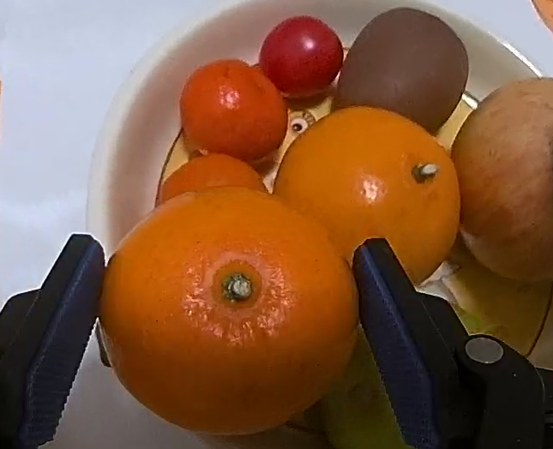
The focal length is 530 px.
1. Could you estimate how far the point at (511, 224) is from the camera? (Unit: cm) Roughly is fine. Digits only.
15
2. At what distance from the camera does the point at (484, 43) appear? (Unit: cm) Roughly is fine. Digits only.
21
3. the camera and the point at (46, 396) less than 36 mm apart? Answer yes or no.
no
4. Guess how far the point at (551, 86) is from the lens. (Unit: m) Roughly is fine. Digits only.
0.16
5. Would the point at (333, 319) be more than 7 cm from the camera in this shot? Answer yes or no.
yes
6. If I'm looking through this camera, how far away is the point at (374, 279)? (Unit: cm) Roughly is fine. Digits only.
10
